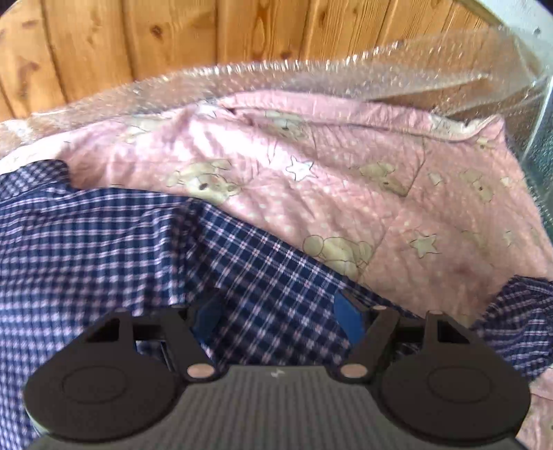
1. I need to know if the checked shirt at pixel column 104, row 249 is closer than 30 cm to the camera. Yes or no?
Yes.
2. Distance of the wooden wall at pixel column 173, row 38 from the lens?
17.9 cm.
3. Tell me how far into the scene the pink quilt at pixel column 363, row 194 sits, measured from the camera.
18.6 cm.
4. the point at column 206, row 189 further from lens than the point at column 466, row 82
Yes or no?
No.
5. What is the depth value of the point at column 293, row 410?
4.8 cm.
